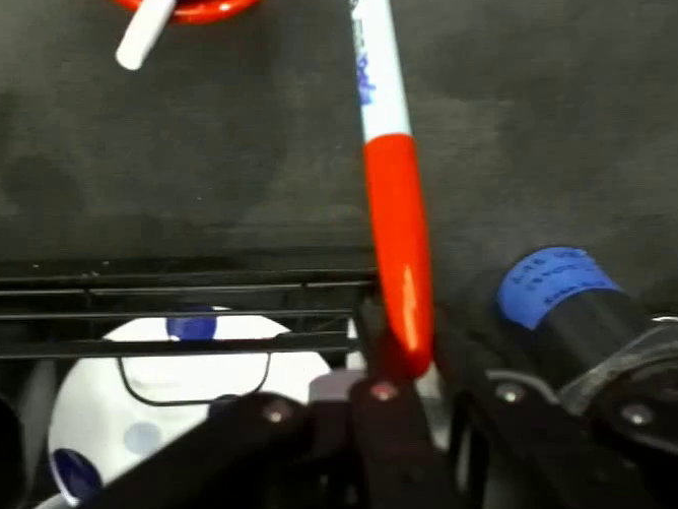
[request] Report the depth value at the spot at pixel [645, 417].
[reply] approx. 12.3 cm
[request] So how far away from us is the spot at pixel [70, 17] in this picture?
[reply] approx. 33.9 cm
[request] Is the spot at pixel [495, 248] in front of the spot at pixel [197, 137], as seen from the camera?
[reply] no
[request] Please compute the straight-line distance between the spot at pixel [197, 137] and the spot at pixel [489, 44].
[reply] approx. 15.3 cm
